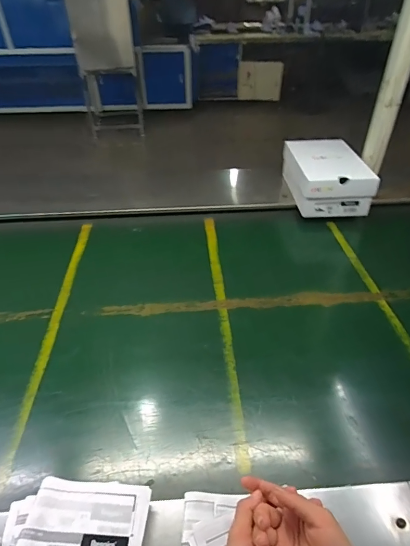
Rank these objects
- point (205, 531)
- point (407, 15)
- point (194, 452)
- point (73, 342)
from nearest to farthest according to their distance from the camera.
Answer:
point (205, 531)
point (194, 452)
point (73, 342)
point (407, 15)

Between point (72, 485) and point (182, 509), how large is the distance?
0.142 m

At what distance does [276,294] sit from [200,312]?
619 mm

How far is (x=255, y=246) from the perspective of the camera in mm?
1336

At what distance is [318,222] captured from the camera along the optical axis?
1.069 metres

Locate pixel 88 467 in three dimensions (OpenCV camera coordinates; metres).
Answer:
(-0.169, 0.283, 0.522)

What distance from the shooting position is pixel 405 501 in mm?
458

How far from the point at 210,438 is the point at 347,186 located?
2.381 feet

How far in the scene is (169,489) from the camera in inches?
19.49

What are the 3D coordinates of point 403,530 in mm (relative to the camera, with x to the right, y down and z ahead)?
(243, 316, 439)

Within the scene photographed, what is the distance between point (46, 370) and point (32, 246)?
493mm

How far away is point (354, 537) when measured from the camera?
447mm

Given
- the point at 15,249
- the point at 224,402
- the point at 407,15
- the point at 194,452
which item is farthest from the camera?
the point at 15,249

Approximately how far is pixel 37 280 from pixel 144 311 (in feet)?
1.280

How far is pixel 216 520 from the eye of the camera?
431mm

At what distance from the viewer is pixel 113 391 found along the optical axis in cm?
62.0

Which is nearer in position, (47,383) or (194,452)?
(194,452)

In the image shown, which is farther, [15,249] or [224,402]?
[15,249]

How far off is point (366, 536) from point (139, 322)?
498 mm

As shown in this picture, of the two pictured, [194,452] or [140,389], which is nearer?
[194,452]

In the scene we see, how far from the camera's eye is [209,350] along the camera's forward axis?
69.9 centimetres

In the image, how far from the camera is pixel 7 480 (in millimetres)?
509

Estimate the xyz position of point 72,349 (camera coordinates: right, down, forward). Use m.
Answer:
(-0.250, 0.145, 0.681)
